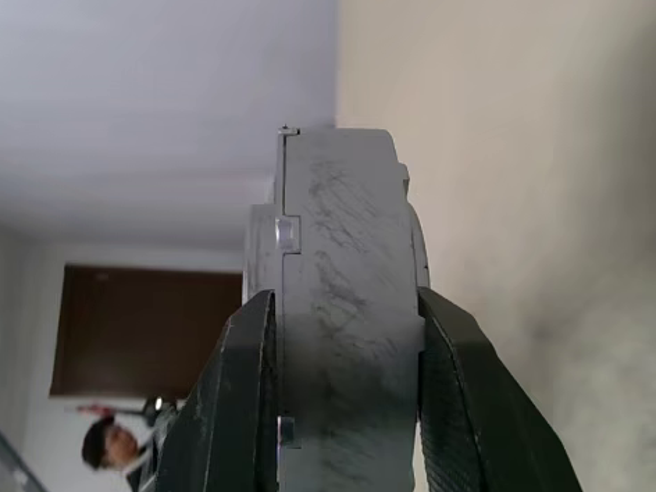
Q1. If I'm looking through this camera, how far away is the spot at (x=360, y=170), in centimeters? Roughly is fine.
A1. 10

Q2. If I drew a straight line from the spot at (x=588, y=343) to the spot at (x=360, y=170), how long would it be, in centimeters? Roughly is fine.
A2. 14

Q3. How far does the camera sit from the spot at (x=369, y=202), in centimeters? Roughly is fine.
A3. 10

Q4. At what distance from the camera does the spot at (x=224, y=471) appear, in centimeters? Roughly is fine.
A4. 6

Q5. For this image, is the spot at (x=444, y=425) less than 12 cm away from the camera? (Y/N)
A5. Y

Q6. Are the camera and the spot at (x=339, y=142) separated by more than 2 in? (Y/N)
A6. Y

